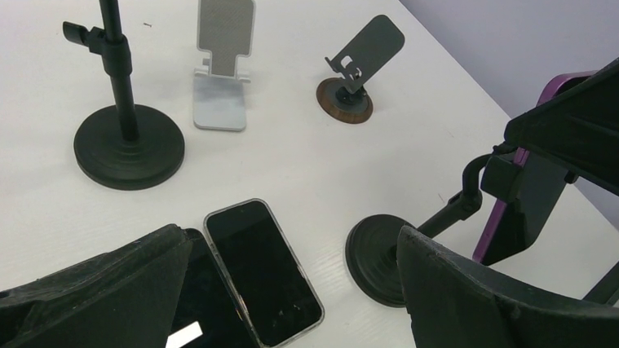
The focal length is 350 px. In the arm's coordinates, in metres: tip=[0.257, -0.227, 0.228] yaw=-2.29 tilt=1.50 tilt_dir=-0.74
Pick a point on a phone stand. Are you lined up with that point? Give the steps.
Phone stand: at (369, 50)
Going straight down, the gripper lands at: (228, 339)
Offset right in the picture ≈ 0.132 m
Offset up in the picture ≈ 0.361 m
Picture right, in the arm's axes = (cos(yaw), sin(yaw)) = (cos(-2.29), sin(-2.29)) = (-0.659, -0.752)
Picture up, in the arm's axes = (-sin(yaw), cos(yaw)) = (0.752, -0.659)
Move = offset right · picture right + offset up · picture up = 0.132 · (-0.659, -0.752) + 0.361 · (0.752, -0.659) = (0.184, -0.337) m
New position = tip + move = (0.257, -0.227) + (0.184, -0.337) = (0.441, -0.564) m
Distance to move = √(0.184² + (-0.337)²) = 0.384 m
Lined up (within 0.02 m)? 0.384 ≥ 0.02, so no
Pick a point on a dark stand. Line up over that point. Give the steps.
Dark stand: at (130, 155)
Going straight down, the gripper lands at: (228, 339)
Offset right in the picture ≈ -0.128 m
Offset up in the picture ≈ 0.174 m
Picture right, in the arm's axes = (cos(yaw), sin(yaw)) = (cos(-2.29), sin(-2.29)) = (-0.659, -0.752)
Picture up, in the arm's axes = (-sin(yaw), cos(yaw)) = (0.752, -0.659)
Move = offset right · picture right + offset up · picture up = -0.128 · (-0.659, -0.752) + 0.174 · (0.752, -0.659) = (0.215, -0.018) m
New position = tip + move = (0.257, -0.227) + (0.215, -0.018) = (0.472, -0.245) m
Distance to move = √(0.215² + (-0.018)²) = 0.216 m
Lined up before the move (within 0.02 m)? 0.216 ≥ 0.02, so no
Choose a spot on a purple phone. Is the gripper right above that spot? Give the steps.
Purple phone: at (516, 218)
Going straight down, the gripper lands at: (228, 339)
Offset right in the picture ≈ 0.169 m
Offset up in the picture ≈ 0.055 m
Picture right, in the arm's axes = (cos(yaw), sin(yaw)) = (cos(-2.29), sin(-2.29)) = (-0.659, -0.752)
Picture up, in the arm's axes = (-sin(yaw), cos(yaw)) = (0.752, -0.659)
Move = offset right · picture right + offset up · picture up = 0.169 · (-0.659, -0.752) + 0.055 · (0.752, -0.659) = (-0.070, -0.163) m
New position = tip + move = (0.257, -0.227) + (-0.070, -0.163) = (0.187, -0.390) m
Distance to move = √((-0.070)² + (-0.163)²) = 0.177 m
Lined up (within 0.02 m)? 0.177 ≥ 0.02, so no
